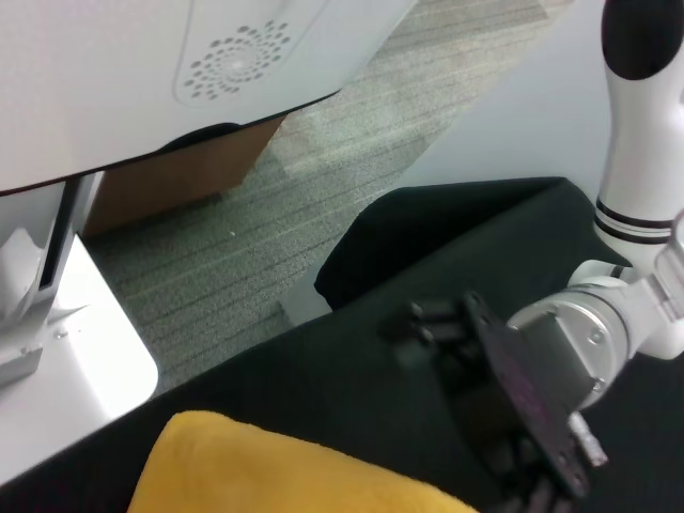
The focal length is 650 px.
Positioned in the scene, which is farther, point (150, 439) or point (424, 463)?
point (424, 463)

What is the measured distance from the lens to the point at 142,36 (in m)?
0.191

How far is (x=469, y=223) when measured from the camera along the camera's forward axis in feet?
2.710

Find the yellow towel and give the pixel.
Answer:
(279, 475)

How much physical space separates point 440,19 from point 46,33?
83.51 inches

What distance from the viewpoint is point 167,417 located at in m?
0.458

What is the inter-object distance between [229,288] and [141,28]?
116.3cm

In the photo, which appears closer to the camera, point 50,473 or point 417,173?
point 50,473

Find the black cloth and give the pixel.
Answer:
[428, 246]

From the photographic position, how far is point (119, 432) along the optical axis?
447 mm

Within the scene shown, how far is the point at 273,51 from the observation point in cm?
24.0

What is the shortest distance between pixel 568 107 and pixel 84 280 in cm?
68.5

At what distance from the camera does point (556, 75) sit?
0.744 m

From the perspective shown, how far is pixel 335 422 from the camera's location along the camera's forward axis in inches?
19.42

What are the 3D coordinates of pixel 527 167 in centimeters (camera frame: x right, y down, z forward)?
(22.3, -11.5, 81.2)

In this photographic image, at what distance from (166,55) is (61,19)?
0.132ft

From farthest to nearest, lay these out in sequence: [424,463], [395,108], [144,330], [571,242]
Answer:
[395,108]
[144,330]
[571,242]
[424,463]

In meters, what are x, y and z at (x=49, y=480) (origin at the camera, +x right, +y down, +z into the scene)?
(-0.190, 0.140, 0.414)

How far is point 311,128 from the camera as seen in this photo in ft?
5.394
